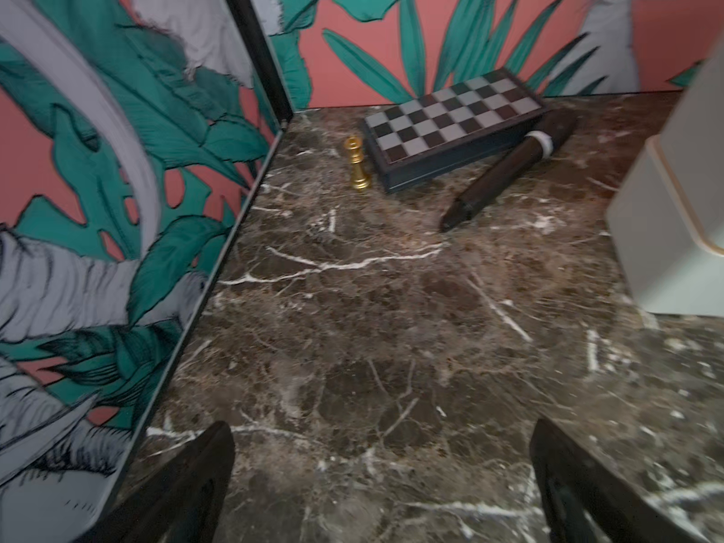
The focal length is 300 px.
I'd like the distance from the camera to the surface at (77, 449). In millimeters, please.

322

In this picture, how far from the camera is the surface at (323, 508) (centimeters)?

25.8

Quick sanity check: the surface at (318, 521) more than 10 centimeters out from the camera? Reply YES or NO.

YES

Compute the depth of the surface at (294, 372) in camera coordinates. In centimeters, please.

32.3

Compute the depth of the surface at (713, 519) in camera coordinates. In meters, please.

0.205

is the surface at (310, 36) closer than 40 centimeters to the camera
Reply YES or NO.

NO

